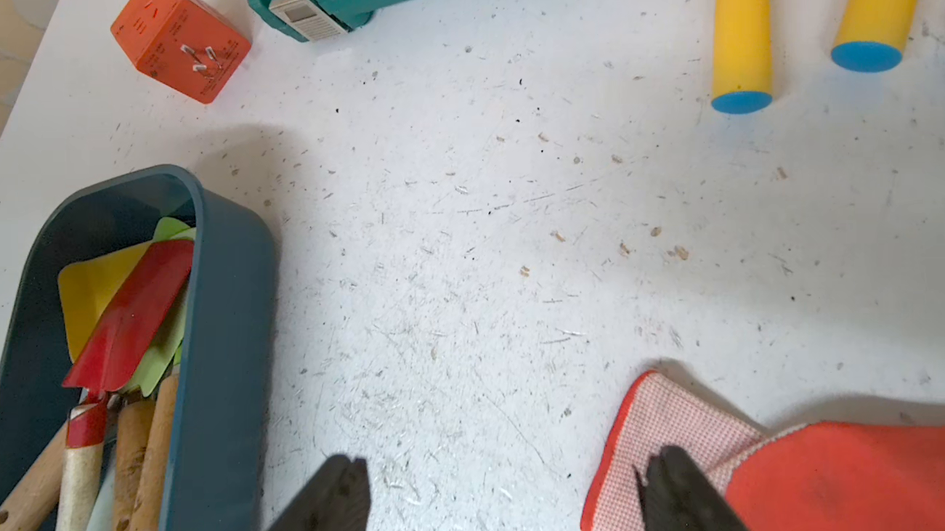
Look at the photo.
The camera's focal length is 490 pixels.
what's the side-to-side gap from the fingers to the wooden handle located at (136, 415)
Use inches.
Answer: left: 8.3
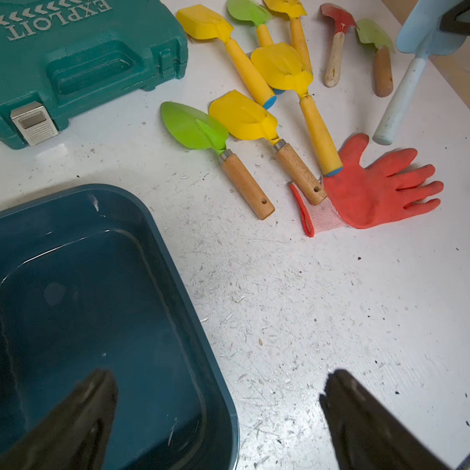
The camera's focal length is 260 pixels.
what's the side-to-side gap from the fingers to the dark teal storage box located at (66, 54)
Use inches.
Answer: left: 6.6
